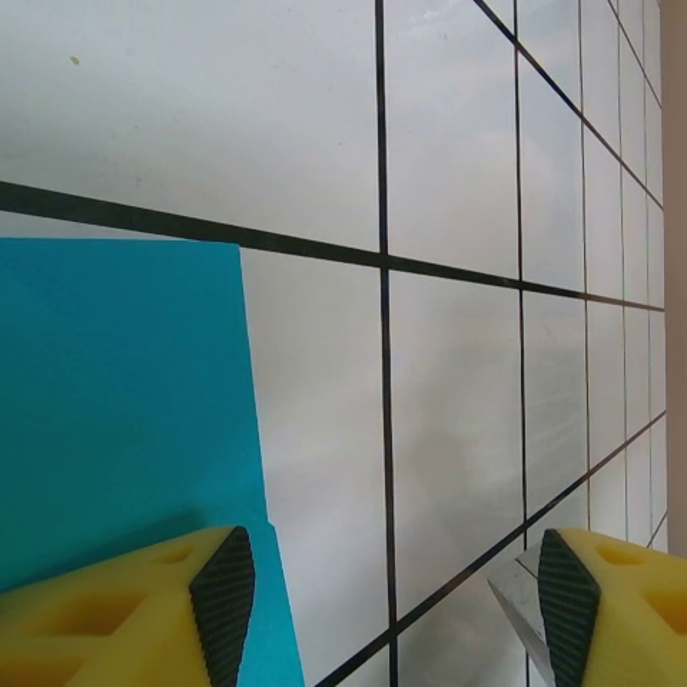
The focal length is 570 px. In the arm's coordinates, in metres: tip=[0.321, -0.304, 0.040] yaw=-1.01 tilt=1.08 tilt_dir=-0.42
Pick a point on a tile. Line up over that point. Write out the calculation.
Tile: at (248, 128)
Going straight down, the gripper lands at: (253, 524)
Error right in the picture ≈ -0.004 m
Error up in the picture ≈ 0.078 m
Picture right, in the arm's axes = (cos(yaw), sin(yaw)) = (cos(-1.01), sin(-1.01)) = (0.532, -0.847)
Picture up, in the arm's axes = (-sin(yaw), cos(yaw)) = (0.847, 0.532)
Move = error right × picture right + error up × picture up = -0.004 × (0.532, -0.847) + 0.078 × (0.847, 0.532) = (0.064, 0.045) m
New position = tip + move = (0.321, -0.304) + (0.064, 0.045) = (0.385, -0.259) m
Length of the move = √(0.064² + 0.045²) = 0.078 m
Already lined up (within 0.02 m)? 0.078 ≥ 0.02, so no
